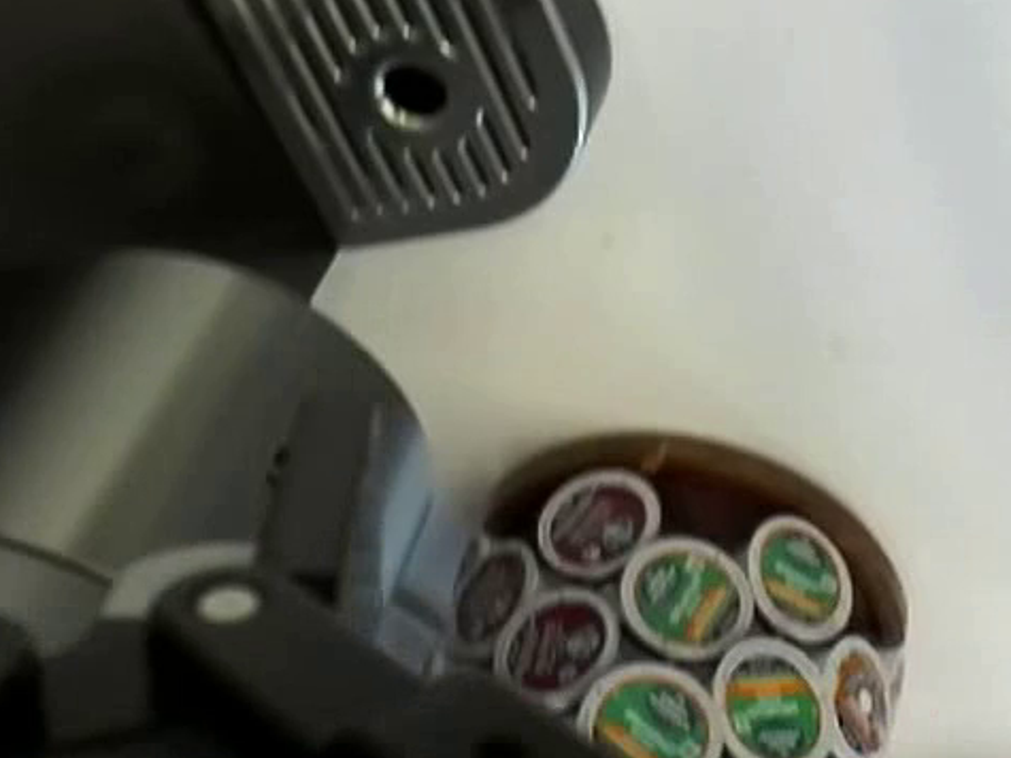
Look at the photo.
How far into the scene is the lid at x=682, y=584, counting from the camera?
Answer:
about 59.8 centimetres
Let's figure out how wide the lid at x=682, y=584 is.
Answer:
about 4.9 centimetres
